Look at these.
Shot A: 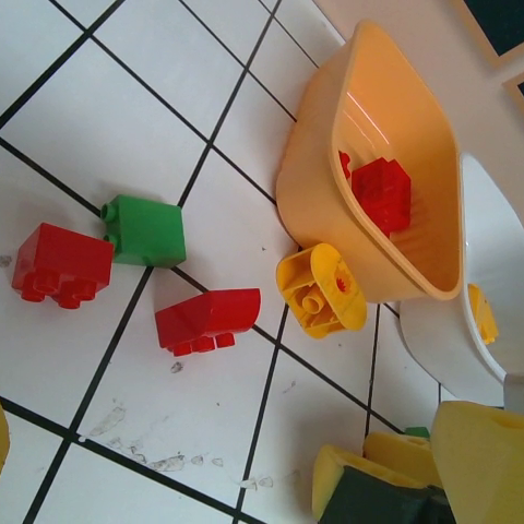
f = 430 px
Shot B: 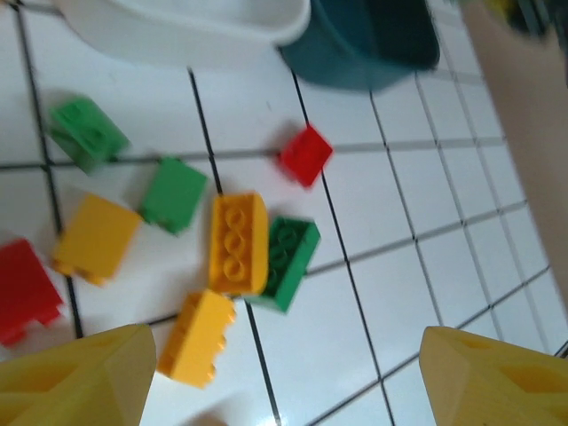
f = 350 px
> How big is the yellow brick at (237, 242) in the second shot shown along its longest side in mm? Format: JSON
{"answer_mm": 64}
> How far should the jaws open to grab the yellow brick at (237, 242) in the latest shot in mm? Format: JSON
{"answer_mm": 38}
